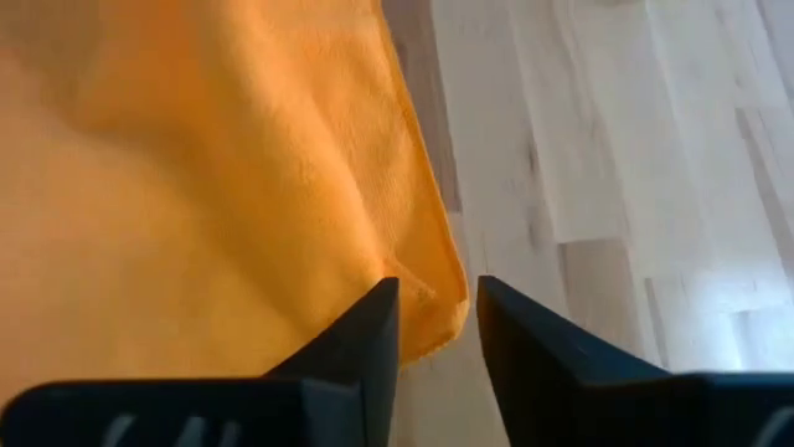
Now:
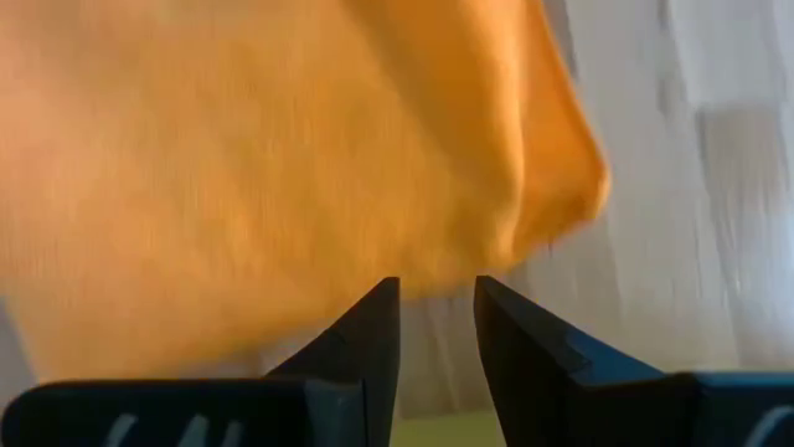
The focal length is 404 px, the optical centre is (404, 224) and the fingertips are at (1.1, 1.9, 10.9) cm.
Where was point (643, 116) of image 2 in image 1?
[515, 245]
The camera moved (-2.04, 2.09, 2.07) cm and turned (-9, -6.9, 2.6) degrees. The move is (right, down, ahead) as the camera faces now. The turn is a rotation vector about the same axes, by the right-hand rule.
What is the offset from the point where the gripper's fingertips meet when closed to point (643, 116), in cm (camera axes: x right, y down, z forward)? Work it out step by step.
Same point in image 1: (515, 245)
Lens distortion: small
Corrected for the turn = (515, 245) rotated by (9, 6.9, -2.6) degrees = (570, 174)
Parallax in x = 570 - 643 = -73 px
Pixels from centre = 570 - 404 = 166 px
Depth = (focal length · move right - pixels from centre · move ahead) / parallax = (404 · (-2.04) - 166 · 2.07) / (-73) = (-824.16 - 343.62) / (-73) = -1167.78 / (-73) = 16.0 cm
Right of the camera ≈ 9.6 cm
Down from the camera ≈ -4.4 cm
Offset = (right, down, depth) - fingertips = (9.6, -4.4, 16.0) - (1.1, 1.9, 10.9) = (8.5, -6.3, 5.1) cm
Between the fingers? no
